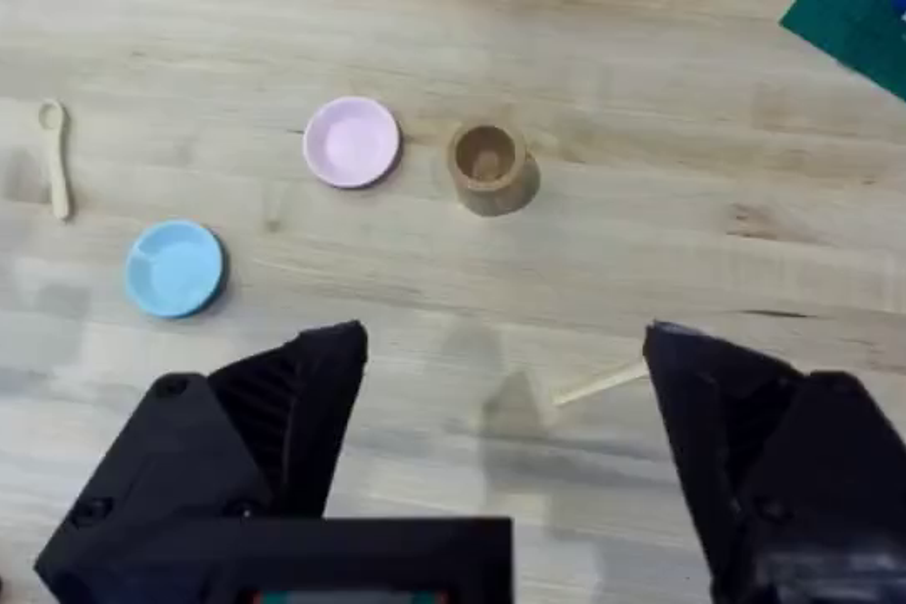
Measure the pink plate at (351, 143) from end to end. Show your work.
Real size ≈ 7.9 cm
Edges: (304, 142), (400, 142)
Size in the image = 400 - 304 = 96 px
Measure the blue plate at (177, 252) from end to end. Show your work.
Real size ≈ 7.9 cm
Edges: (174, 220), (174, 316)
Size in the image = 316 - 220 = 96 px
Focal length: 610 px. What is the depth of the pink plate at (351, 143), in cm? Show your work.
Depth = focal length · real size / size in the image = 610 · 7.9 / 96 = 50.2 cm
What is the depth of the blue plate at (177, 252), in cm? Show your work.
Depth = focal length · real size / size in the image = 610 · 7.9 / 96 = 50.2 cm
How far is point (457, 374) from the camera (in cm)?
47.2
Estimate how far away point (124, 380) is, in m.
0.487
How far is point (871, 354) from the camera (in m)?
0.457
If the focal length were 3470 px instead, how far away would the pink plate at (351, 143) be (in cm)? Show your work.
Depth = focal length · real size / size in the image = 3470 · 7.9 / 96 = 285.6 cm
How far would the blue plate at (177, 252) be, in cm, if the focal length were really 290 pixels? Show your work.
Depth = focal length · real size / size in the image = 290 · 7.9 / 96 = 23.9 cm
